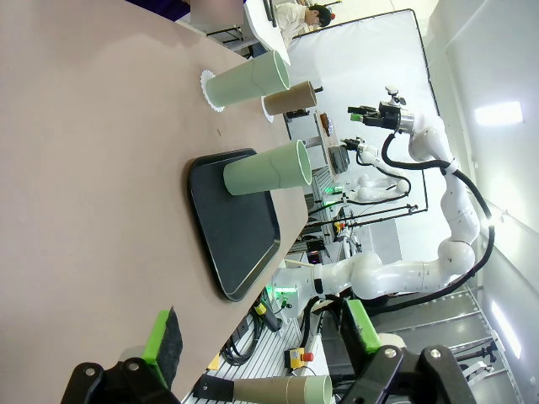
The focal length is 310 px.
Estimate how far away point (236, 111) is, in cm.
71.5
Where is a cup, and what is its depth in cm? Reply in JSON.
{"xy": [281, 167], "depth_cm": 53.6}
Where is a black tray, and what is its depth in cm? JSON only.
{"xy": [238, 226], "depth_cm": 61.2}
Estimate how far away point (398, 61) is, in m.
2.99
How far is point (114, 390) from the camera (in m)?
0.08
